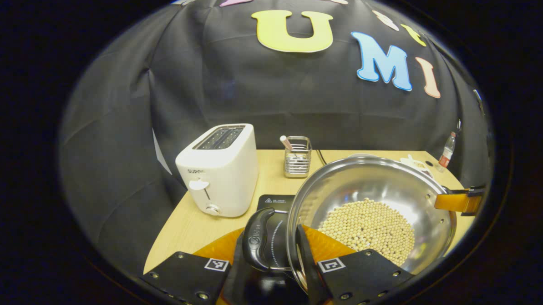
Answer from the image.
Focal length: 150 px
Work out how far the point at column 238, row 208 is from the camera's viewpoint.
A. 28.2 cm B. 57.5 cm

A

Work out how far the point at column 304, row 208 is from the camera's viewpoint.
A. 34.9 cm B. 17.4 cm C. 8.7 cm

B

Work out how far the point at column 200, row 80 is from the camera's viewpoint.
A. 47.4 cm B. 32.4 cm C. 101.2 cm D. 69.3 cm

A

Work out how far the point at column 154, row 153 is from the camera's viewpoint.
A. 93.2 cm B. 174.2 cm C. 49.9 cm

C

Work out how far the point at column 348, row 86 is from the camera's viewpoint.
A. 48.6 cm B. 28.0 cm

A

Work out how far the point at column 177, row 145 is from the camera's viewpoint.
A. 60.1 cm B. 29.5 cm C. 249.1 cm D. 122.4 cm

A

